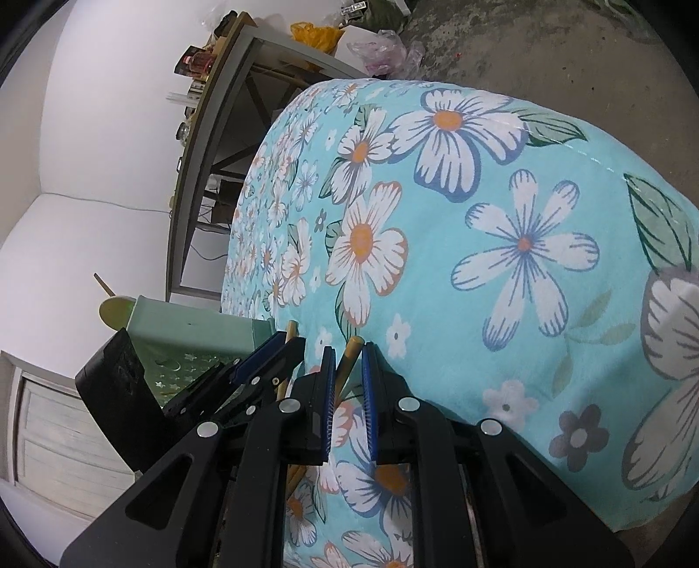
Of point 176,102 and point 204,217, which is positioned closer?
point 176,102

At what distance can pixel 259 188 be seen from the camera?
460 mm

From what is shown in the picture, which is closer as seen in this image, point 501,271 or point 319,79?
point 501,271

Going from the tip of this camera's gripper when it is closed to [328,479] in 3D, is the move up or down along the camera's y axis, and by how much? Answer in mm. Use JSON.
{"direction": "down", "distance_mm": 73}

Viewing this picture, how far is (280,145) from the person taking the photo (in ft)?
1.243

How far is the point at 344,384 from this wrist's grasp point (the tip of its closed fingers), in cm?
1.1

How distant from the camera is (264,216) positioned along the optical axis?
34.0cm

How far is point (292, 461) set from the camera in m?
0.068

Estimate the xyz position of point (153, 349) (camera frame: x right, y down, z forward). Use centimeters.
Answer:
(-16.7, 5.2, 18.5)

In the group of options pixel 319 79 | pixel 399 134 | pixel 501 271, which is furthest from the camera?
pixel 319 79

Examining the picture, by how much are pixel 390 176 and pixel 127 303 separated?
0.248 m

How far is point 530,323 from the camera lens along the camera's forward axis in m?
0.062

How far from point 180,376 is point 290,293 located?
5.55 inches

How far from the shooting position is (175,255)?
3.083 ft

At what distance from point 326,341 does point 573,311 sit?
12.5 centimetres

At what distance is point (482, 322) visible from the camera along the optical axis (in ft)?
0.244

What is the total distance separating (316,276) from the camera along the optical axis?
0.594ft

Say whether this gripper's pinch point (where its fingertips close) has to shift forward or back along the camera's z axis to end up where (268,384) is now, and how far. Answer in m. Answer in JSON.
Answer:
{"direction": "forward", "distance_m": 0.030}

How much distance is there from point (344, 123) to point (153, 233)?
2403 mm

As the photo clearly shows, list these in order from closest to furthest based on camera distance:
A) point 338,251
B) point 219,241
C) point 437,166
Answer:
point 437,166, point 338,251, point 219,241

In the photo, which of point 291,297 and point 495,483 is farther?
point 291,297

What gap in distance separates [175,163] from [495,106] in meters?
2.419

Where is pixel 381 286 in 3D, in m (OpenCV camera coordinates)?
(0.015, -0.001, 0.117)

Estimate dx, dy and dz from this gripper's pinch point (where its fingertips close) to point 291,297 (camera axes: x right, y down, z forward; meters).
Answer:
(-0.046, -0.029, 0.089)

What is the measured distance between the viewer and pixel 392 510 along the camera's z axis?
3.39 inches

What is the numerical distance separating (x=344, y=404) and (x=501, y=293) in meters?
0.094

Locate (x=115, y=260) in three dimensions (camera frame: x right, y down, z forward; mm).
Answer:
(-1783, -221, 1504)
